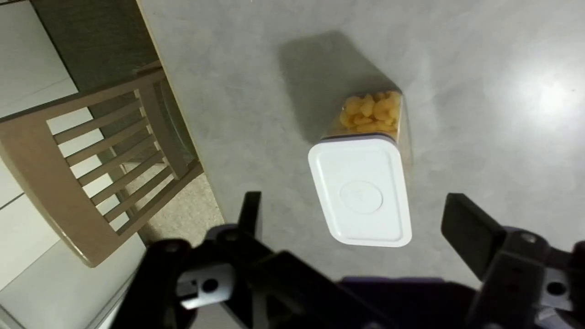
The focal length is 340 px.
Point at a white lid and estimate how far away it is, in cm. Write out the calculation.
Position in the image: (354, 162)
Edge pixels: (319, 199), (405, 186)
Span in pixels = sqrt((405 - 319)**2 + (199 - 186)**2) = 87 px
Physical span ~ 10.7 cm
Depth = focal length * physical span / span in pixels = 340 * 10.7 / 87 = 41.8 cm
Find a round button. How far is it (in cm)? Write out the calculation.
Position in the image: (360, 194)
Edge pixels: (340, 197), (382, 197)
Span in pixels = 382 - 340 = 42 px
Physical span ~ 5.0 cm
Depth = focal length * physical span / span in pixels = 340 * 5.0 / 42 = 40.5 cm
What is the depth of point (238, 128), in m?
0.620
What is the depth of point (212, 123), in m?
0.633
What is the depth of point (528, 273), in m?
0.090
